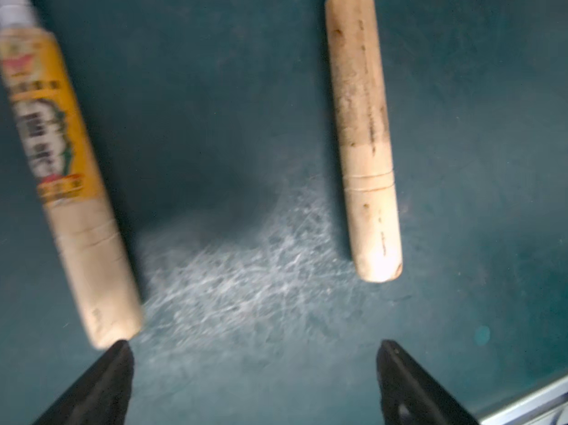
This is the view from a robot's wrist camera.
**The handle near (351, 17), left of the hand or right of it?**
right

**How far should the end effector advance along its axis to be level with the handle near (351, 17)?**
about 3.4 in

